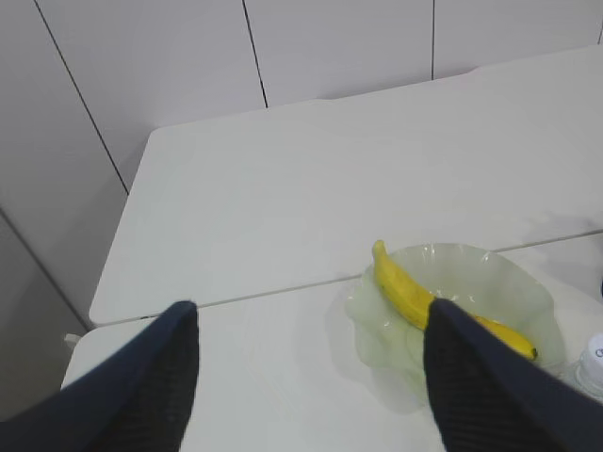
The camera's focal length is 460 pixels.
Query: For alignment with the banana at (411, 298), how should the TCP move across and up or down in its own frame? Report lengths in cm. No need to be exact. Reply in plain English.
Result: The sideways and vertical offset from the gripper's axis to the banana at (411, 298) is 12 centimeters to the right and 22 centimeters down.
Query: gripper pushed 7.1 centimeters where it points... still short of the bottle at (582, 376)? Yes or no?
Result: yes
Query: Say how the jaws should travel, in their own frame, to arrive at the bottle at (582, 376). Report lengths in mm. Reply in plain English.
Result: In the end effector's own frame, reaching the bottle at (582, 376) takes a move of 187 millimeters to the right, 146 millimeters down and 155 millimeters forward.
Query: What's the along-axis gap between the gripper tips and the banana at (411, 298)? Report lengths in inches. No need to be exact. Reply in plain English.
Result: The fingertips would draw even with the banana at (411, 298) after a forward move of 15 inches.
